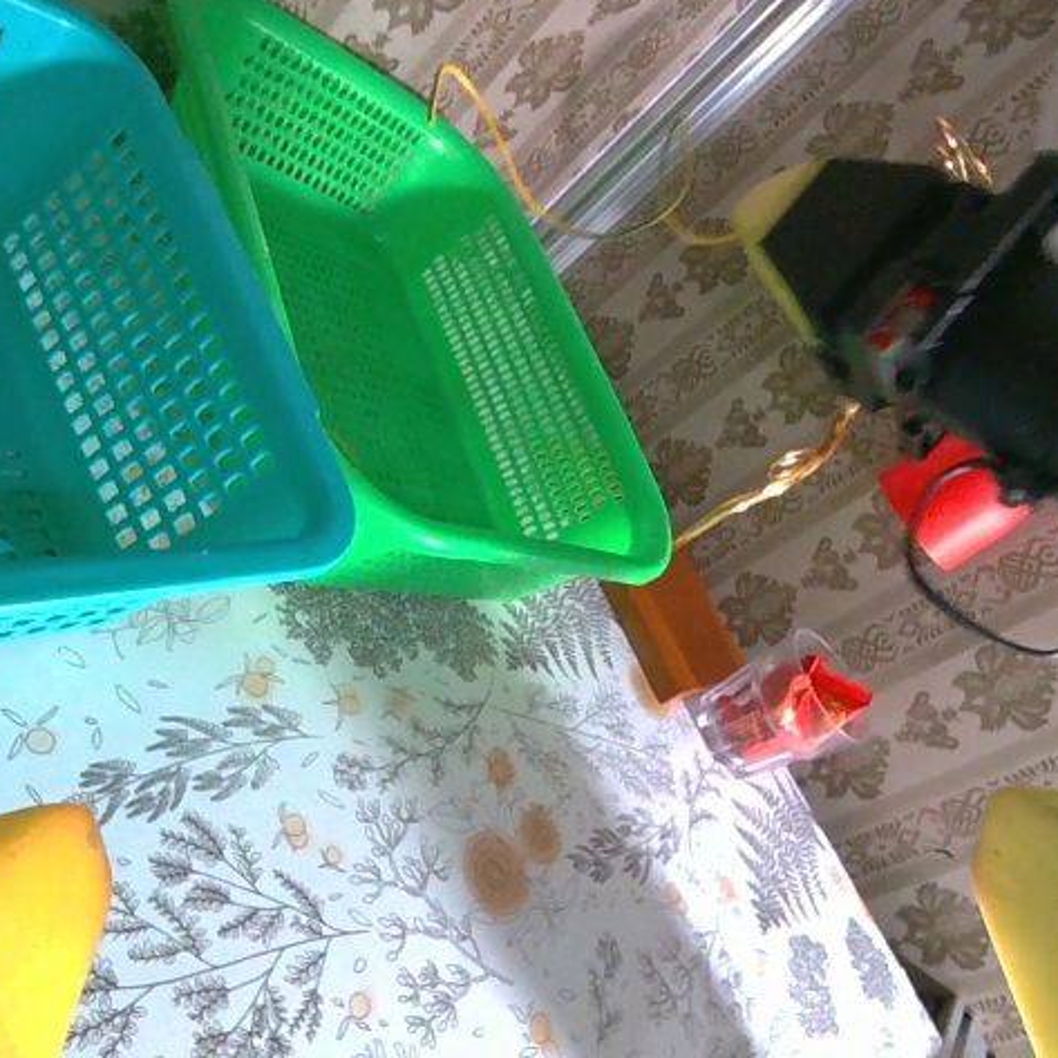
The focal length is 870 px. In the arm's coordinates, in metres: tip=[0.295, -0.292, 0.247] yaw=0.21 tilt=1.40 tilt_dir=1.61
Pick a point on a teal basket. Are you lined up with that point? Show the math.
Teal basket: at (108, 448)
Going straight down, the gripper lands: below the picture
Error right in the picture ≈ -0.046 m
Error up in the picture ≈ 0.227 m
Picture right, in the arm's axes = (cos(yaw), sin(yaw)) = (cos(0.21), sin(0.21)) = (0.978, 0.208)
Picture up, in the arm's axes = (-sin(yaw), cos(yaw)) = (-0.208, 0.978)
Move = error right × picture right + error up × picture up = -0.046 × (0.978, 0.208) + 0.227 × (-0.208, 0.978) = (-0.092, 0.212) m
Goal = tip + move = (0.295, -0.292) + (-0.092, 0.212) = (0.203, -0.080) m
Length of the move = √((-0.092)² + 0.212²) = 0.231 m
Lined up (within 0.02 m)? 0.231 ≥ 0.02, so no
